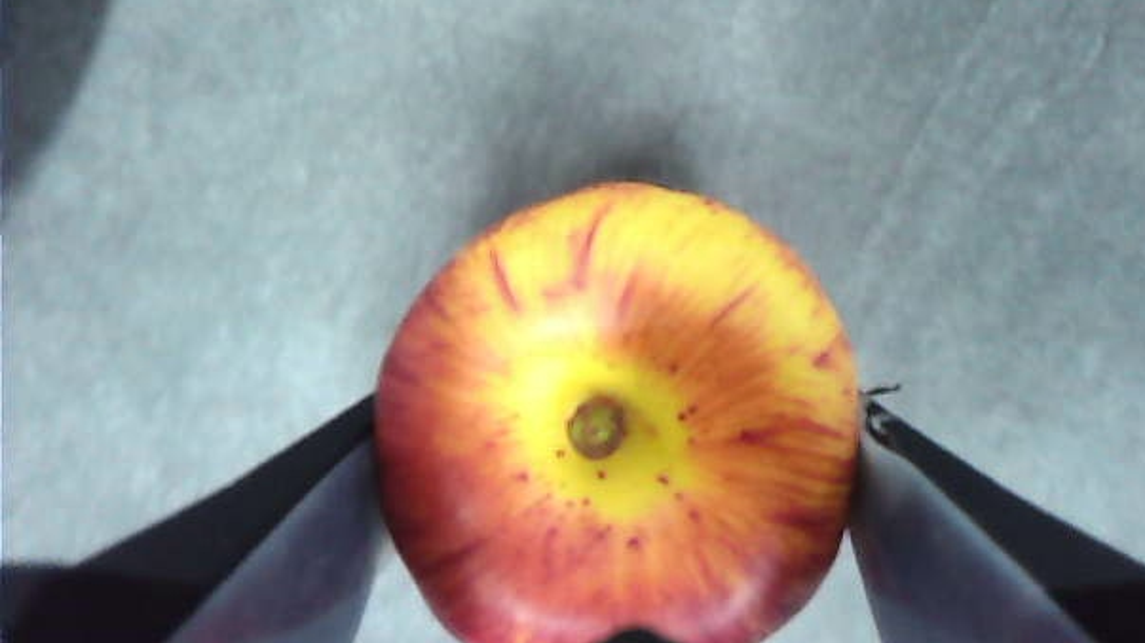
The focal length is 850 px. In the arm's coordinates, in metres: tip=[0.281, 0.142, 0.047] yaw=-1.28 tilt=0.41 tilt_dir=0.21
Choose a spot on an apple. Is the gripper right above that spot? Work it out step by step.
Apple: at (618, 425)
Where the gripper would land: (621, 412)
Offset right in the picture ≈ -0.003 m
Offset up in the picture ≈ 0.004 m
Picture right, in the arm's axes = (cos(yaw), sin(yaw)) = (cos(-1.28), sin(-1.28)) = (0.287, -0.958)
Picture up, in the arm's axes = (-sin(yaw), cos(yaw)) = (0.958, 0.287)
Move = offset right × picture right + offset up × picture up = -0.003 × (0.287, -0.958) + 0.004 × (0.958, 0.287) = (0.003, 0.004) m
New position = tip + move = (0.281, 0.142) + (0.003, 0.004) = (0.284, 0.146) m
Distance to move = √(0.003² + 0.004²) = 0.005 m
Lined up (within 0.02 m)? 0.005 < 0.02, so yes
